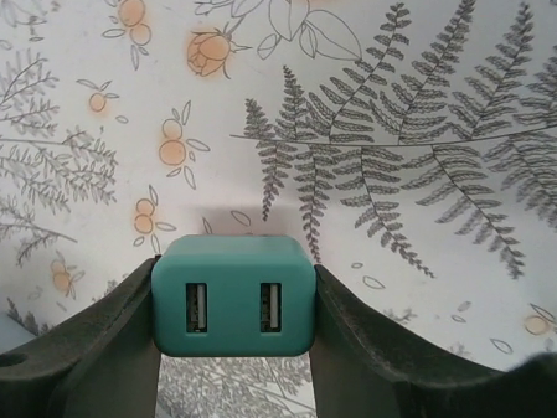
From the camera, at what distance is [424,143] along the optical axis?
180mm

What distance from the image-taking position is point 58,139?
0.225 meters

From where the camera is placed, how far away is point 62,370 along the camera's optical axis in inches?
2.61

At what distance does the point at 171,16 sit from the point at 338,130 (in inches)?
3.26

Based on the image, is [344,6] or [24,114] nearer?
[344,6]

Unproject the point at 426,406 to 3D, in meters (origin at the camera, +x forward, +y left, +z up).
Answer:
(0.053, -0.016, -0.021)

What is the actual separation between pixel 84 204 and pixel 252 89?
10.0cm

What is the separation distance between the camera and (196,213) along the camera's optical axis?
0.212 m

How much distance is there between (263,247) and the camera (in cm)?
13.8

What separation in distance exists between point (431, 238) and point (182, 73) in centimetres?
11.9

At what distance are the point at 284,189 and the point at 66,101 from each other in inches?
4.37

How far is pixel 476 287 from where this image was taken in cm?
18.5

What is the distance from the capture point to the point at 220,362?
0.225m

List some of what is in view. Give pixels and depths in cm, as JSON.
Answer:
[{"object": "teal plug", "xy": [233, 310], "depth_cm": 11.9}]

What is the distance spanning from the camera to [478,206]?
0.180 meters

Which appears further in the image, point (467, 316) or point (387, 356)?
point (467, 316)

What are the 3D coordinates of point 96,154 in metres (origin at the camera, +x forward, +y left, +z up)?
(0.221, 0.085, 0.025)

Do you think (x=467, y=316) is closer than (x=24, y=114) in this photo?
Yes
